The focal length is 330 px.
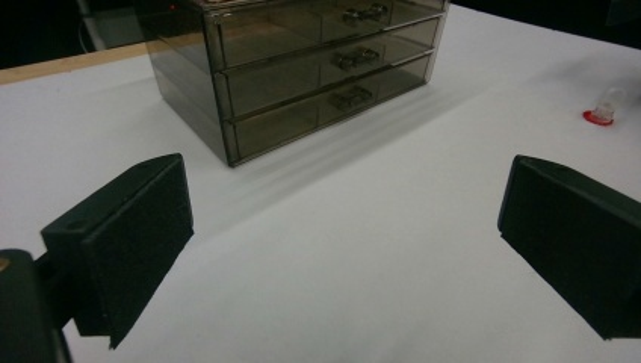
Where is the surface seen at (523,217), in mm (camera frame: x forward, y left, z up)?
(83, -52, -9)

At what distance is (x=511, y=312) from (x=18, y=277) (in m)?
0.184

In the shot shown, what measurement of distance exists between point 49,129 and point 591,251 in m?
0.347

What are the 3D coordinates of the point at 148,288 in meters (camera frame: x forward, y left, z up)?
(0.072, 0.038, -0.023)

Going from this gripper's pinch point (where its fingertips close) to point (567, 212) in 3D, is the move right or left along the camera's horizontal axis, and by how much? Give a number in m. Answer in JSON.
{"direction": "right", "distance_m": 0.044}

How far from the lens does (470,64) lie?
39.8 cm

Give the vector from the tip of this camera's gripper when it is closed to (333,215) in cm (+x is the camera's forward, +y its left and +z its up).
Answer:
(9.2, 0.2, -1.9)

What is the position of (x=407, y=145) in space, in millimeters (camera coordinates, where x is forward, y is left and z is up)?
(264, -70, 29)

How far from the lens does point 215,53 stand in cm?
18.2

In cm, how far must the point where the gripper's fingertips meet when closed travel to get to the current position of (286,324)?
7.9

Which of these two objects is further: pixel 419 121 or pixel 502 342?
pixel 419 121

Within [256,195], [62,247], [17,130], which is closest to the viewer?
[62,247]

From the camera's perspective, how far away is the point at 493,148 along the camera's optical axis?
26.4cm

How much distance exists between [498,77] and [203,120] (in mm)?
324

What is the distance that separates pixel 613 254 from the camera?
63mm

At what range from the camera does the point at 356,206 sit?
0.210m

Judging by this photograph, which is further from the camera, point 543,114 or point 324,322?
point 543,114

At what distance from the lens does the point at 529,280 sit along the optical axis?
0.173m

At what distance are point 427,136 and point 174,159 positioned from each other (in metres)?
0.231

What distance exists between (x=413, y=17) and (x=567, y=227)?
25.5cm

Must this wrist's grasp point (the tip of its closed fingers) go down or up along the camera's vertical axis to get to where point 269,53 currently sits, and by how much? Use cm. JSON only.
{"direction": "up", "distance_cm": 8.2}

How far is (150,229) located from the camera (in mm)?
72

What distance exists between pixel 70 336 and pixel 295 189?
0.136 meters

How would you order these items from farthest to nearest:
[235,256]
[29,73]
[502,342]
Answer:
[29,73] > [235,256] > [502,342]

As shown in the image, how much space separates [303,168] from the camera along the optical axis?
237 millimetres

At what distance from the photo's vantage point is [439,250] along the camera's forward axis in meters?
0.186

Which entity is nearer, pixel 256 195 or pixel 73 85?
pixel 256 195
